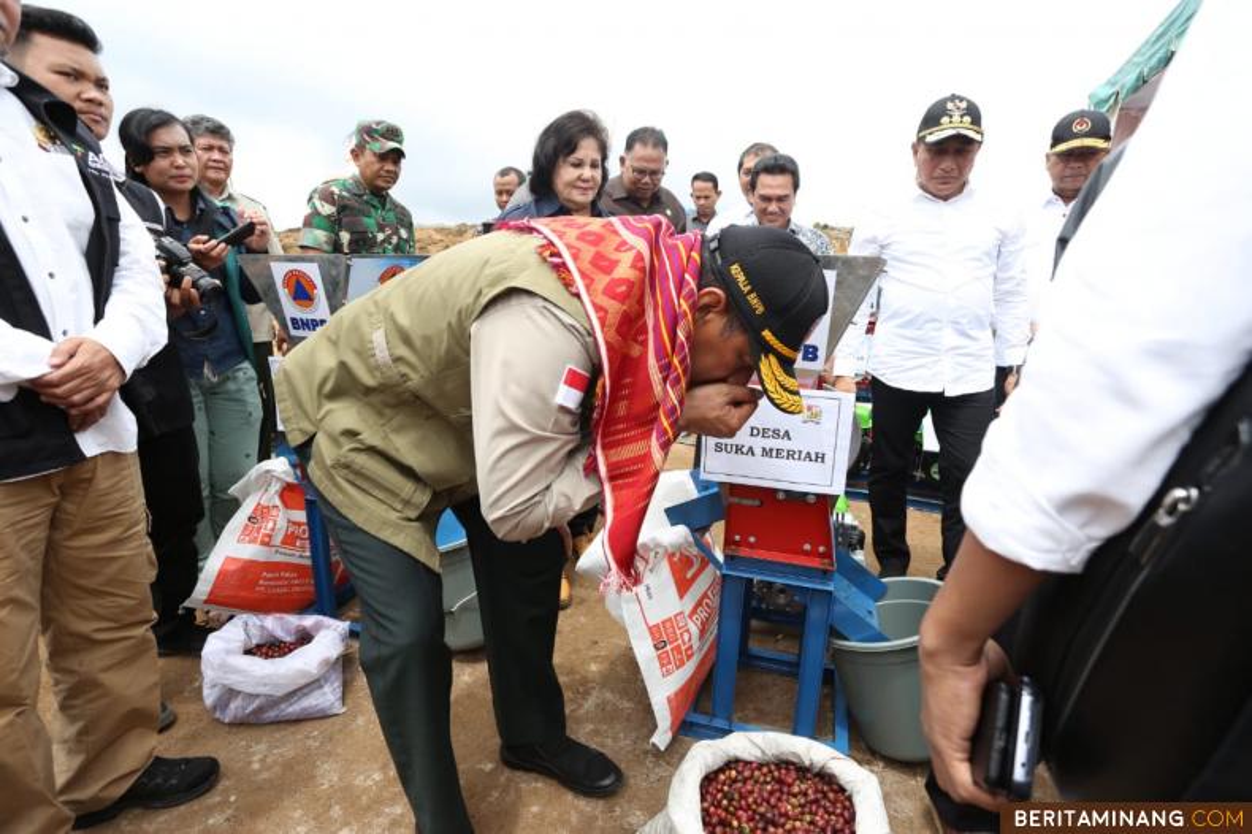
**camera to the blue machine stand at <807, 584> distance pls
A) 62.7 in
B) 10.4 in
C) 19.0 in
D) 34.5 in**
A) 62.7 in

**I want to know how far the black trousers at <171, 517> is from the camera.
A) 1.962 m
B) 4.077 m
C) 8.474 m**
A) 1.962 m

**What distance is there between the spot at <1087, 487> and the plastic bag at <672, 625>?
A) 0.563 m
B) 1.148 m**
B) 1.148 m

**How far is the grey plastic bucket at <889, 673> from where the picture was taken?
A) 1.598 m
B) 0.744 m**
A) 1.598 m

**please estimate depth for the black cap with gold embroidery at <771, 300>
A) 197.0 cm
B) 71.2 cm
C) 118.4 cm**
C) 118.4 cm

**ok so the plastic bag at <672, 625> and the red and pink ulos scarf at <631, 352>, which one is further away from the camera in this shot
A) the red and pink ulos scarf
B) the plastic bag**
B) the plastic bag

